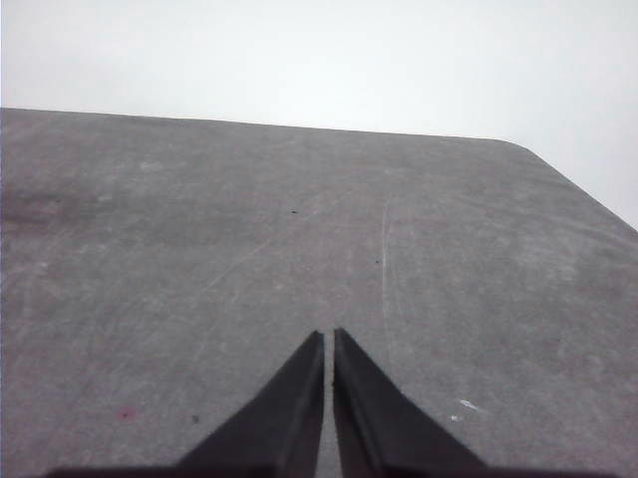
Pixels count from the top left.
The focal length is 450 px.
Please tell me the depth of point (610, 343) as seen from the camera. 32.7 cm
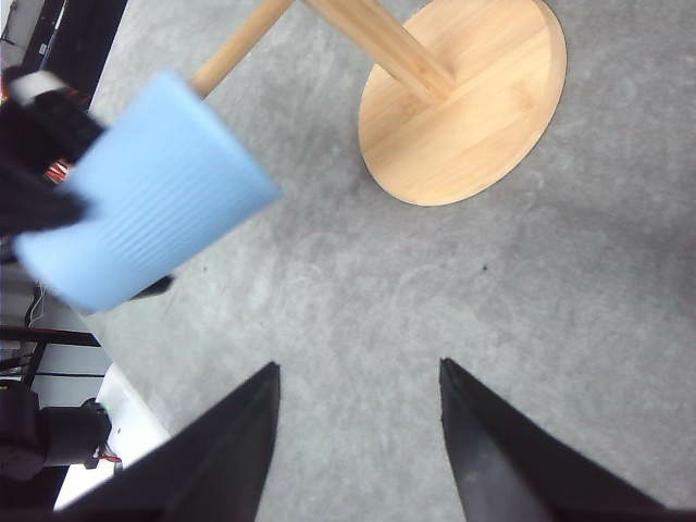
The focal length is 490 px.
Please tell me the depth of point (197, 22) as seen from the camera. 61.6 cm
